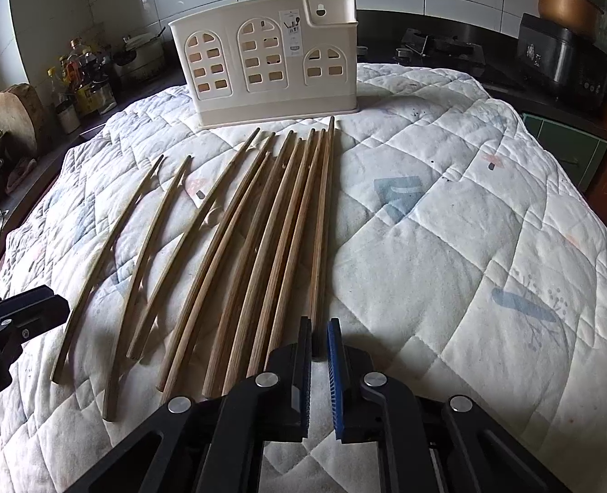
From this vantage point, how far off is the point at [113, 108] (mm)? 621 mm
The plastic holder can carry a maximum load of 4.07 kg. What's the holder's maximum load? 4.07 kg
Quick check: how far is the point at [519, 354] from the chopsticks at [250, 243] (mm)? 167 mm
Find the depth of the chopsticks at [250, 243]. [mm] 168 mm
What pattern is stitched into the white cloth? Quilted diamond shapes
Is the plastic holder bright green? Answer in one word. No
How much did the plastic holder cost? I can't tell its price from the photo.
